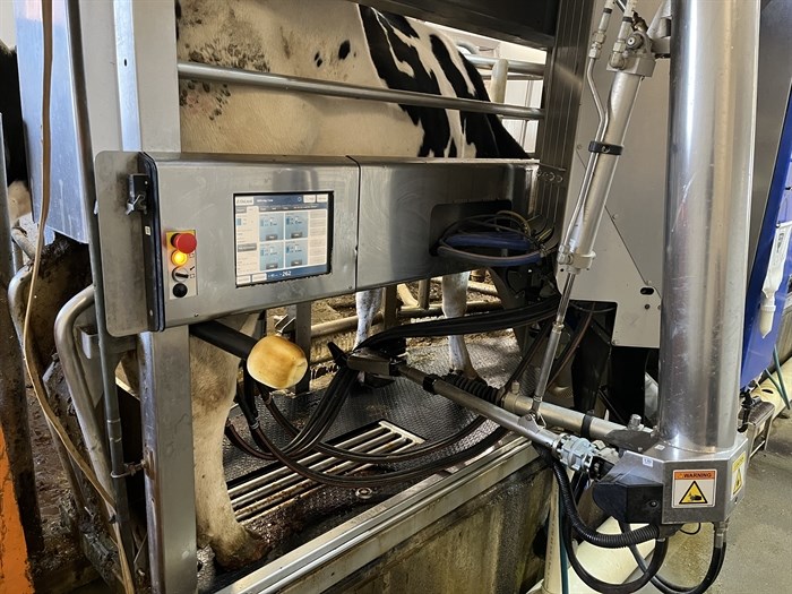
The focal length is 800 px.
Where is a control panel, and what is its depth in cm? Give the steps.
Position in the image: (278, 230)
Opposite edges: (102, 250), (526, 196)
Size in pixels = √((526 − 102)² + (250 − 196)²) = 427 px
True size ≈ 137.9 cm
Depth = focal length × true size / size in pixels = 800 × 137.9 / 427 = 258.4 cm
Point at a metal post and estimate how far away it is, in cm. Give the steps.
Position in the image: (168, 459)
Opposite edges: (163, 333), (174, 591)
Size in pixels = √((174 − 163)² + (591 − 333)²) = 258 px
True size ≈ 84.9 cm
Depth = focal length × true size / size in pixels = 800 × 84.9 / 258 = 263.3 cm
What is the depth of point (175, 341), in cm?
253.4
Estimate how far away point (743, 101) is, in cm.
221.4
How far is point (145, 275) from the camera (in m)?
2.390
